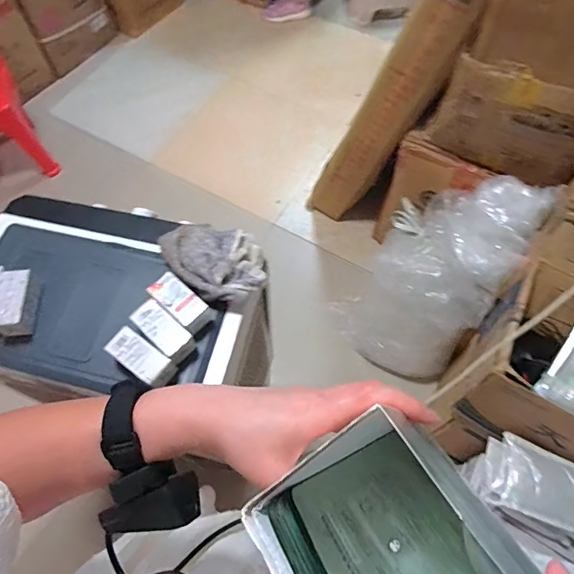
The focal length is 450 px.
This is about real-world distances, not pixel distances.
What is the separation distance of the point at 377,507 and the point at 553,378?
2.314 feet

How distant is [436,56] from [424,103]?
144mm

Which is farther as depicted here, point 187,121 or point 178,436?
point 187,121

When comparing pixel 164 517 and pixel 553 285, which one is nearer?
pixel 164 517

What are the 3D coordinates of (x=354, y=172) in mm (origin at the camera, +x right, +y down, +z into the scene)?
(212, -364, 1446)

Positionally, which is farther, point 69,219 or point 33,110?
point 33,110

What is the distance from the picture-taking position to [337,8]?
7.749 feet

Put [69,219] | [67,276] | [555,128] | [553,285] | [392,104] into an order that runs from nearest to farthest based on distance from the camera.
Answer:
[67,276] → [69,219] → [553,285] → [555,128] → [392,104]

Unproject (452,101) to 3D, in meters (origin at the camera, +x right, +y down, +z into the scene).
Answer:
(0.396, -0.446, 1.104)

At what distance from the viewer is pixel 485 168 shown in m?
1.191

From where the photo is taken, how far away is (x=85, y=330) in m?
0.606

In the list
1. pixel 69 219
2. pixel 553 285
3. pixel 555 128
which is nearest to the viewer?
pixel 69 219

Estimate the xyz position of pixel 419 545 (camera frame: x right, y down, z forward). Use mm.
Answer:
(75, 146, 256)

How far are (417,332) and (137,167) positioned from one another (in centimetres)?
132.5

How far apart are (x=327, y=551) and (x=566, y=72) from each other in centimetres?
105.4

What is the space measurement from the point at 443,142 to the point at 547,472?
811 mm

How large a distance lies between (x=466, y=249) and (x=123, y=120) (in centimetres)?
152.3

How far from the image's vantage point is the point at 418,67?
1.072 m

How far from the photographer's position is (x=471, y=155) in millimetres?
1185

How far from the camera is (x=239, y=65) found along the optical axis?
6.691 feet

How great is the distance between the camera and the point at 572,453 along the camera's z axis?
2.883 feet

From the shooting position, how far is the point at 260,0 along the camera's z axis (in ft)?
7.632

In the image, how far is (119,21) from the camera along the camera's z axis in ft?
7.030
